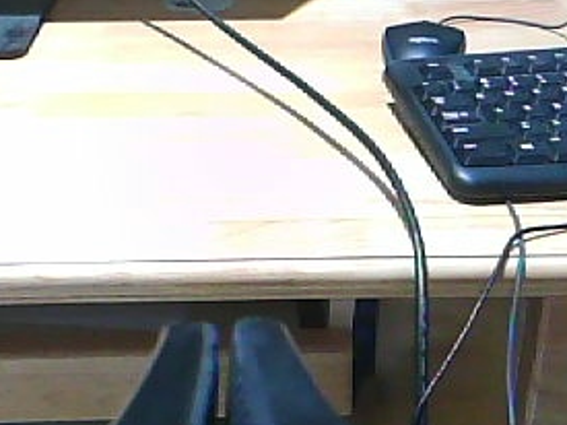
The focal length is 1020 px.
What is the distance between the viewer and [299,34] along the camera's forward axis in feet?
2.870

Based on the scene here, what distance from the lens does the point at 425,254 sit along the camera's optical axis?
22.33 inches

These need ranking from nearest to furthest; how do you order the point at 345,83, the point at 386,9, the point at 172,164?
1. the point at 172,164
2. the point at 345,83
3. the point at 386,9

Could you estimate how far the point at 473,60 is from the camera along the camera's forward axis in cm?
71.7

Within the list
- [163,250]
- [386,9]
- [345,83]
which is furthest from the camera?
[386,9]

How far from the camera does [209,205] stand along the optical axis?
0.611m

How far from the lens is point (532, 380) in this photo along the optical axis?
0.625m

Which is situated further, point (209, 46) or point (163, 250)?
point (209, 46)

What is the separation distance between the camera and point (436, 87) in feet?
2.252

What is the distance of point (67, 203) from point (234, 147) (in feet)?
0.410

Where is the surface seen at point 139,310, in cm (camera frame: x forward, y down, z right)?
(58.5, 5.6, -8.3)

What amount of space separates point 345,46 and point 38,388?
403mm

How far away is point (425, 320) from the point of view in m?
0.540

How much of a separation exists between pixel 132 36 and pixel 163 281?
1.235ft

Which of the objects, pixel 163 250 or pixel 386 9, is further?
pixel 386 9

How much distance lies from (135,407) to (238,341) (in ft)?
0.068

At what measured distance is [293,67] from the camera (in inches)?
31.91

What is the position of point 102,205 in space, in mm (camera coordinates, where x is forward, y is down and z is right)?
(610, -4, -110)

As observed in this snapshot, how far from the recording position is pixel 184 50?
840 millimetres

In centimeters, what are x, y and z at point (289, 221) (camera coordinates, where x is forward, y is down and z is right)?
(59.4, 0.5, 0.3)

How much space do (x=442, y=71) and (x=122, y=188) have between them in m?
0.238

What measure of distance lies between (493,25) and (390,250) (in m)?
0.394
